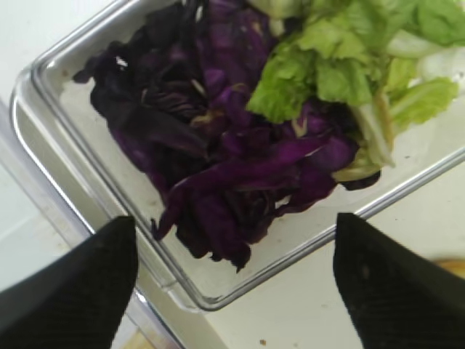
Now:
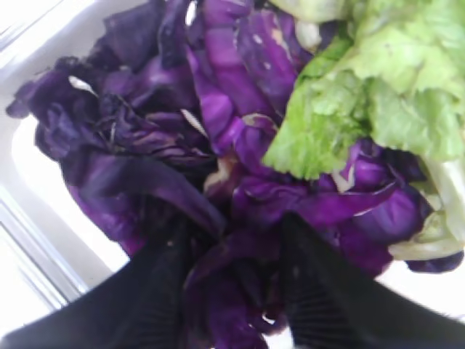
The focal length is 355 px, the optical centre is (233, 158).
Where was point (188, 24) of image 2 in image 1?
[197, 22]
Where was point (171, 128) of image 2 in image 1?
[184, 91]
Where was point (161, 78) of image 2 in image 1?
[179, 56]
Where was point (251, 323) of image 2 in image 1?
[238, 234]
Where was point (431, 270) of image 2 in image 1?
[359, 187]
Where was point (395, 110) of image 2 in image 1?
[330, 75]
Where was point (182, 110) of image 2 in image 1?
[192, 80]
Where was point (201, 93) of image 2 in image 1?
[205, 68]
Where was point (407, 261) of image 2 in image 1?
[344, 182]
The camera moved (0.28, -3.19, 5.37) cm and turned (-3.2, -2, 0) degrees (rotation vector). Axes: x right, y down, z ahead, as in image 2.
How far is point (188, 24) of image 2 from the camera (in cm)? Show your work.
Match in image 1: (197, 22)
Lens distortion: small
Corrected for the turn = (197, 22) rotated by (3.2, 2, 0) degrees = (209, -1)
Parallax in y = -1 − 24 = -25 px
Pixels from centre = -1 − 158 = -159 px
Depth = (focal length × move down − pixels from centre × move ahead) ÷ parallax = (355 × (-3.19) − (-159) × 5.37) ÷ (-25) = (-1132.45 − (-853.83)) ÷ (-25) = -278.62 ÷ (-25) = 11.1 cm
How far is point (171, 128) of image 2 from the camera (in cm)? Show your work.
Match in image 1: (184, 91)
Lens distortion: small
Corrected for the turn = (184, 91) rotated by (3.2, 2, 0) degrees = (196, 71)
Parallax in y = 71 − 128 = -57 px
Pixels from centre = 71 − 158 = -87 px
Depth = (focal length × move down − pixels from centre × move ahead) ÷ parallax = (355 × (-3.19) − (-87) × 5.37) ÷ (-57) = (-1132.45 − (-467.19)) ÷ (-57) = -665.26 ÷ (-57) = 11.7 cm
